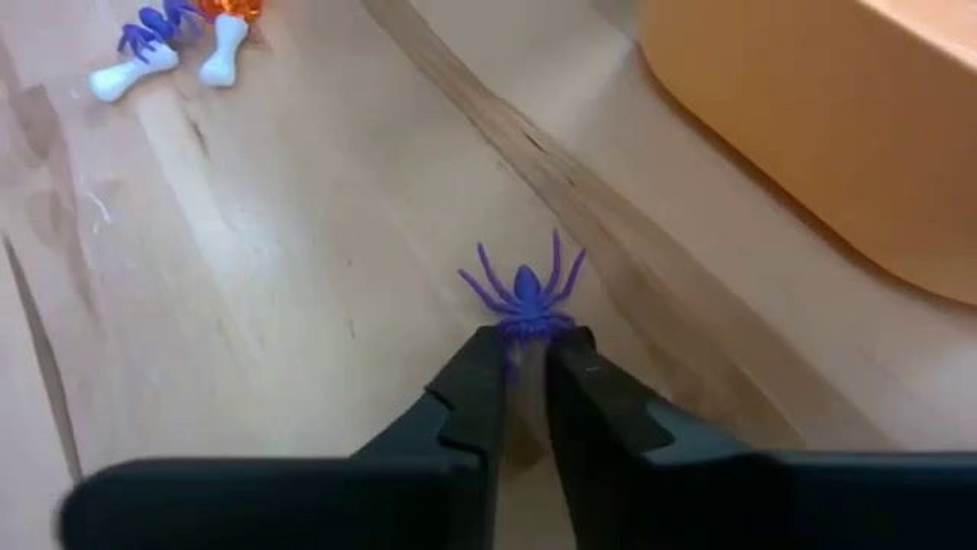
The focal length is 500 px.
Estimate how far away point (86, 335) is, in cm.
11.9
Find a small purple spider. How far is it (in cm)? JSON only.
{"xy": [161, 23], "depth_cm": 15.2}
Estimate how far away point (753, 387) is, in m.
0.107
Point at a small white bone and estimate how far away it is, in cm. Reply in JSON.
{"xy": [110, 81], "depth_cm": 14.5}
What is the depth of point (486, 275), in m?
0.120
